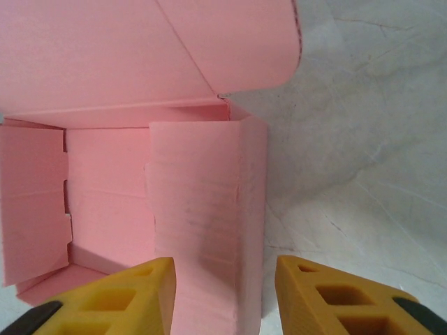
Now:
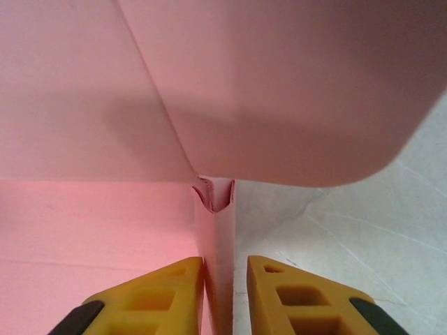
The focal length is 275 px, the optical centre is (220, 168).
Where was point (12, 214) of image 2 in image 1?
[116, 155]
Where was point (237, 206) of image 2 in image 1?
[289, 165]
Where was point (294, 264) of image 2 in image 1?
[338, 228]
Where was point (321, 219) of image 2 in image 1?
[371, 188]
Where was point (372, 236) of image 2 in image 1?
[426, 212]
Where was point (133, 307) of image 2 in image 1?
on the gripper
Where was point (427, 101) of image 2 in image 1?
out of view
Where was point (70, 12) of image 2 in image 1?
out of view
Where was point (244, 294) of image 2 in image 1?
[287, 250]
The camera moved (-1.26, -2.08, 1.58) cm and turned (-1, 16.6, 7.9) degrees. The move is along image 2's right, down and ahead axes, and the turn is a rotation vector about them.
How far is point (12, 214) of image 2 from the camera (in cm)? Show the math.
In image 1: (116, 155)
Lens distortion: small
Corrected for the turn = (116, 155) rotated by (1, -16.6, -7.9) degrees = (9, 171)
Shift in y = 171 - 214 = -43 px
Pixels from centre = 171 - 168 = 3 px
Depth = (focal length × move down - pixels from centre × move ahead) / shift = (275 × (-2.08) - 3 × 1.58) / (-43) = (-572 - 4.74) / (-43) = -576.74 / (-43) = 13.4 cm
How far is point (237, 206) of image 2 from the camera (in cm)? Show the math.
In image 1: (289, 165)
Lens distortion: small
Corrected for the turn = (289, 165) rotated by (1, -16.6, -7.9) degrees = (207, 157)
Shift in y = 157 - 206 = -49 px
Pixels from centre = 157 - 168 = -11 px
Depth = (focal length × move down - pixels from centre × move ahead) / shift = (275 × (-2.08) - (-11) × 1.58) / (-49) = (-572 - (-17.38)) / (-49) = -554.62 / (-49) = 11.3 cm
